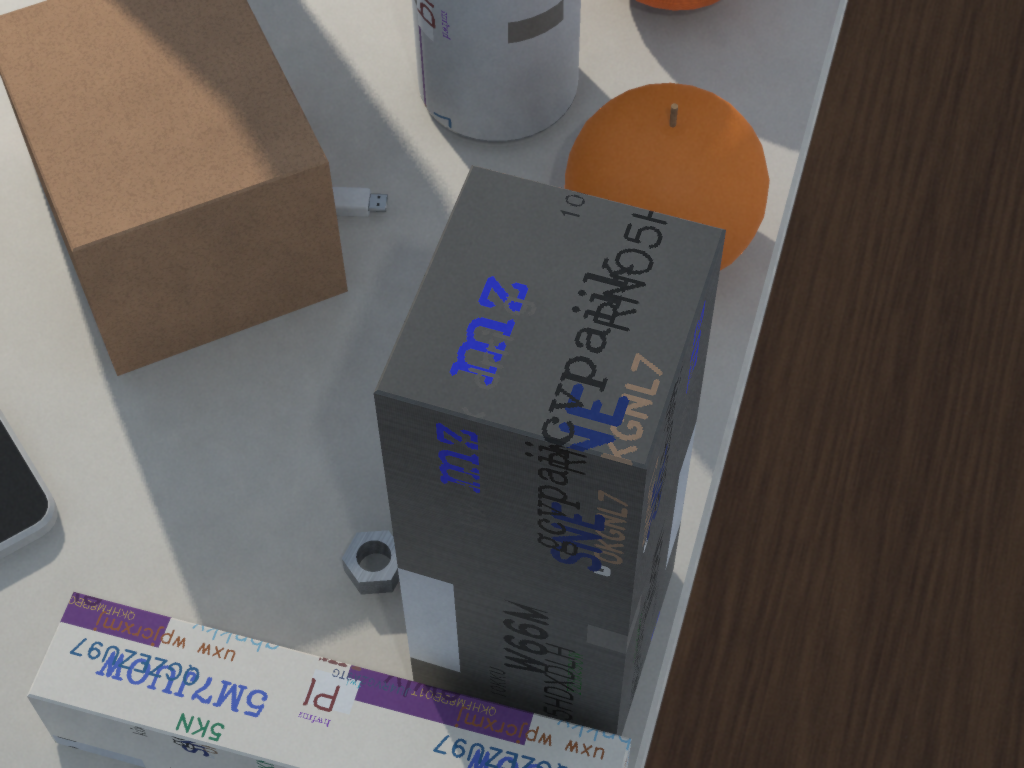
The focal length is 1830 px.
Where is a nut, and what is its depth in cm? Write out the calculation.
Pixel: (364, 549)
Opposite edges: (367, 532), (372, 593)
Size in the image = √((372 - 367)² + (593 - 532)²) = 61 px
Physical size ≈ 2.1 cm
Depth = focal length × physical size / size in the image = 1830 × 2.1 / 61 = 63.0 cm
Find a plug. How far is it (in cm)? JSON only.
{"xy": [358, 201], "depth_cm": 71.9}
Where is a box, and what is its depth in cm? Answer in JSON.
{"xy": [545, 442], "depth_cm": 43.9}
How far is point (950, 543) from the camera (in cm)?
156.8
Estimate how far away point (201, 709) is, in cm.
57.1
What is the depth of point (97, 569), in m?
0.64
